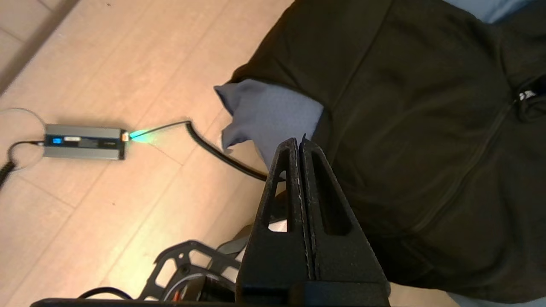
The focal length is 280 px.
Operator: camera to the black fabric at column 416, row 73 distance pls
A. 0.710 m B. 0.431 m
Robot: B.
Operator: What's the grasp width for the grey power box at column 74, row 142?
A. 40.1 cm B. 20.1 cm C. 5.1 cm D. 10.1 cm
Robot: D.
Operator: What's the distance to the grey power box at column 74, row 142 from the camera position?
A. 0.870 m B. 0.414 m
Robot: A.
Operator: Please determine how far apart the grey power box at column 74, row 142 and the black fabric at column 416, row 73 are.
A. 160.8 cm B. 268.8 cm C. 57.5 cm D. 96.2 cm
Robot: D.
